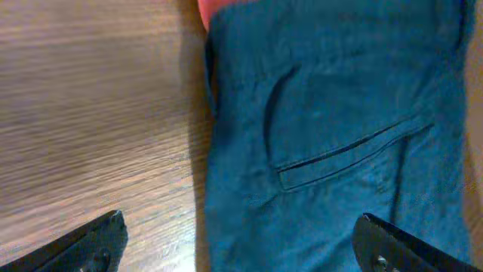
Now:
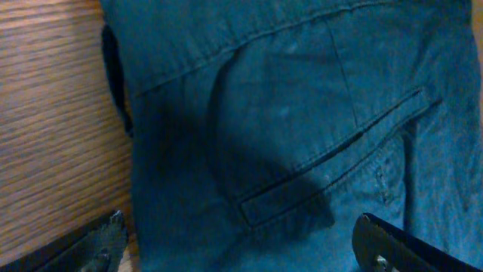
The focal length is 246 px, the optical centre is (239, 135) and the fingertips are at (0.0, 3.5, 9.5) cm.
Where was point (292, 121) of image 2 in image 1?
[321, 121]
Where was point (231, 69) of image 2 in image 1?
[287, 81]
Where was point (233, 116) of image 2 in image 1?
[283, 112]
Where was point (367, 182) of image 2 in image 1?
[367, 174]
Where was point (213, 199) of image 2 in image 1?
[261, 166]
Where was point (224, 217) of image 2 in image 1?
[266, 181]
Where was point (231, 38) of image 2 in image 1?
[290, 59]
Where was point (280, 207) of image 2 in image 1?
[305, 179]
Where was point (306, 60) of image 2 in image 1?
[337, 81]
